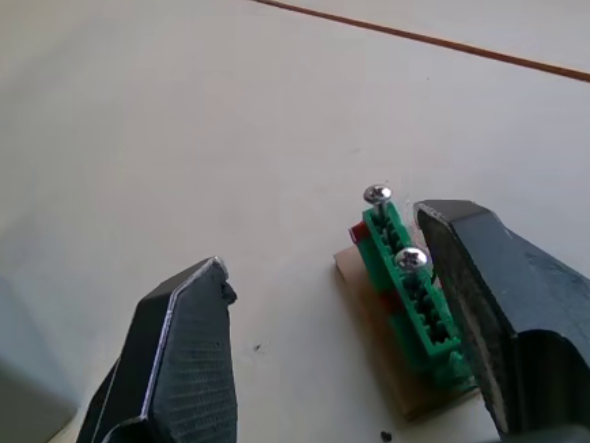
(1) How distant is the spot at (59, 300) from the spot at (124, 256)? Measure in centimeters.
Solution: Around 2.4 cm.
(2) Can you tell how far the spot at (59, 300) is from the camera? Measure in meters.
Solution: Close to 0.163 m.
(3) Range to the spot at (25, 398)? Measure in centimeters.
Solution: The camera is 11.8 cm from the spot at (25, 398).
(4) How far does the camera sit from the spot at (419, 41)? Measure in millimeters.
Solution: Around 197 mm.
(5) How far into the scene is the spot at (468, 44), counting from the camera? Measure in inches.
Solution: The spot at (468, 44) sits about 7.4 in away.
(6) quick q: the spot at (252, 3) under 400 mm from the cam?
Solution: yep
